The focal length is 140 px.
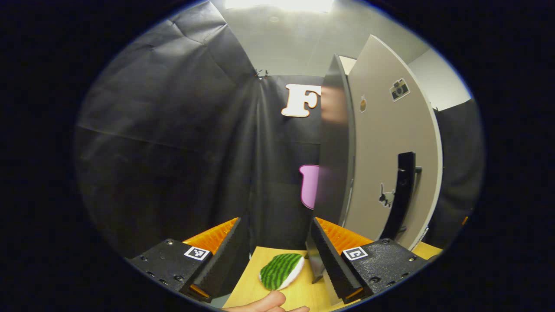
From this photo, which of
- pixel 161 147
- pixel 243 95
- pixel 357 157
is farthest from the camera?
pixel 243 95

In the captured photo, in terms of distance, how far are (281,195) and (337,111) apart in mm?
610

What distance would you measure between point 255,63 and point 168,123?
3.397 feet

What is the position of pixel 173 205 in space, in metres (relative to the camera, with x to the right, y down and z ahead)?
(-0.279, 0.144, 0.273)

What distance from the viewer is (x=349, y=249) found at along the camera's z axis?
0.064 m

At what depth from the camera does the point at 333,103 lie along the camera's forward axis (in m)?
0.432

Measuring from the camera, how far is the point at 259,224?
2.510ft

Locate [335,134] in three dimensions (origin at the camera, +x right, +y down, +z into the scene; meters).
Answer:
(0.187, -0.087, 0.415)

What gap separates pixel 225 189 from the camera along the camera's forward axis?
1.987 ft

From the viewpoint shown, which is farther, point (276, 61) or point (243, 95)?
point (276, 61)

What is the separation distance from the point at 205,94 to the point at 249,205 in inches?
27.55

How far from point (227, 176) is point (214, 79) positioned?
1.575ft

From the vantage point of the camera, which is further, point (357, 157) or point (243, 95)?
point (243, 95)

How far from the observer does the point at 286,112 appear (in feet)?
2.759

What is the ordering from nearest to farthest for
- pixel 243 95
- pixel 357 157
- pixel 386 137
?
1. pixel 386 137
2. pixel 357 157
3. pixel 243 95

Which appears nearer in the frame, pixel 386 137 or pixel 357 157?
pixel 386 137

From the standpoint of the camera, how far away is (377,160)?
0.227 m

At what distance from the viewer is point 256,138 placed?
2.784 feet

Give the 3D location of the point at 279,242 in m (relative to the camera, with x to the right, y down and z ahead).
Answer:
(0.013, 0.625, 0.753)

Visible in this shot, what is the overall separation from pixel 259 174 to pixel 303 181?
26.4 centimetres

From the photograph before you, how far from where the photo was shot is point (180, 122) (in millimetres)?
282

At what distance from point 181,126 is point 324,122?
1.795 ft

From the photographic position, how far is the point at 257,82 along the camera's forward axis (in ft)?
2.832
